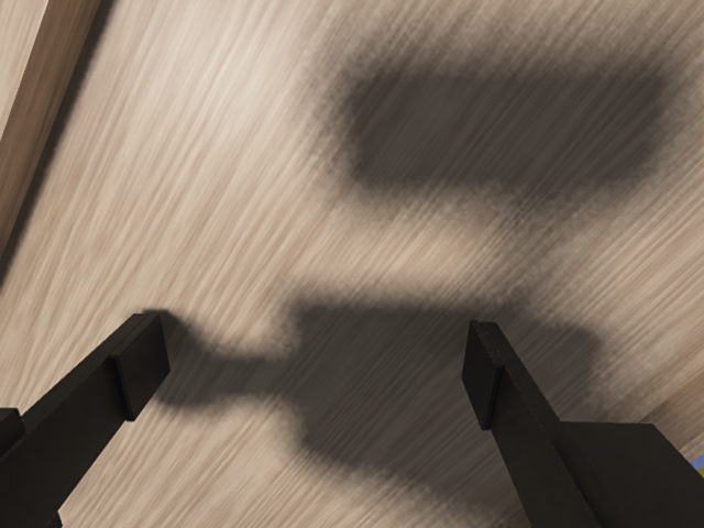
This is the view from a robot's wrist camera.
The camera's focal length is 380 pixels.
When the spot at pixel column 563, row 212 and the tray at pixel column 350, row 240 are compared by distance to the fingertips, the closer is the tray.
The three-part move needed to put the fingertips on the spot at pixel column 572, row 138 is 0.062 metres to the right, 0.055 metres up and 0.005 metres forward.
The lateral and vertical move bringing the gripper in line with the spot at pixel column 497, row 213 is 0.047 metres to the right and 0.036 metres up.
